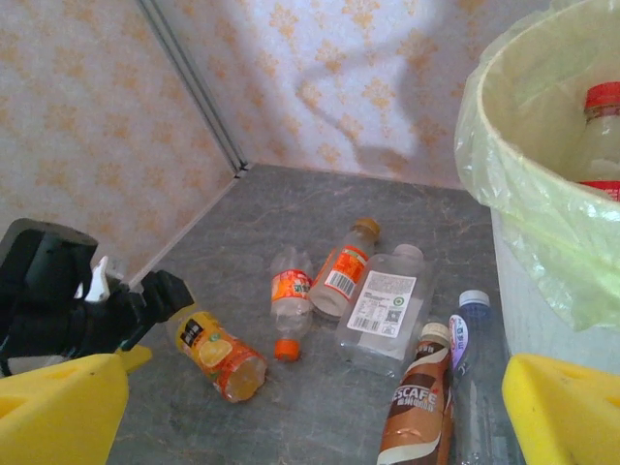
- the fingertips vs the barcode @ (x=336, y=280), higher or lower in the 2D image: lower
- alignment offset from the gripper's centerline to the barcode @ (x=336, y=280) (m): right: 0.03, down: 0.19
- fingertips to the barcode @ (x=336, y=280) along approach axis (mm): 330
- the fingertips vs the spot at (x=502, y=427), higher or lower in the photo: higher
